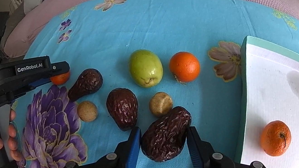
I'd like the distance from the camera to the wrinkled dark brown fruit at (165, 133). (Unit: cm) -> 11.5 centimetres
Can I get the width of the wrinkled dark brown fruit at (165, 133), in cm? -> 3.5 centimetres
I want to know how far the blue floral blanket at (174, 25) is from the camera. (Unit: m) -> 0.210 metres
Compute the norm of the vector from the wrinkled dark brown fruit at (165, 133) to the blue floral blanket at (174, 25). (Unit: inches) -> 7.0 inches
